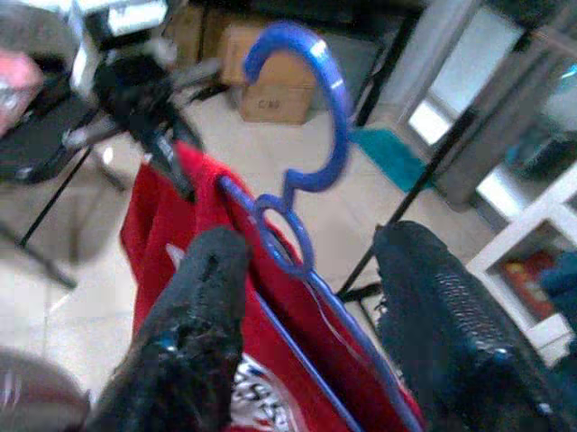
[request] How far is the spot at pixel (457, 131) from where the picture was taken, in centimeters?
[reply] Around 75 cm.
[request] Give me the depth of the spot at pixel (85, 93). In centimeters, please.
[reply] It's roughly 26 cm from the lens.
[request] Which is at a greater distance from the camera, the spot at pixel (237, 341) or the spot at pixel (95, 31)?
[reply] The spot at pixel (95, 31) is further.
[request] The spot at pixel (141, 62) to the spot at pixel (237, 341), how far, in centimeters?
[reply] Best guess: 24 cm.
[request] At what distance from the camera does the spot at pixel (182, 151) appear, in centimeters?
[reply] It's 24 cm away.
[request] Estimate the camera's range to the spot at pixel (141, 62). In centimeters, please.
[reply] 25 cm or so.
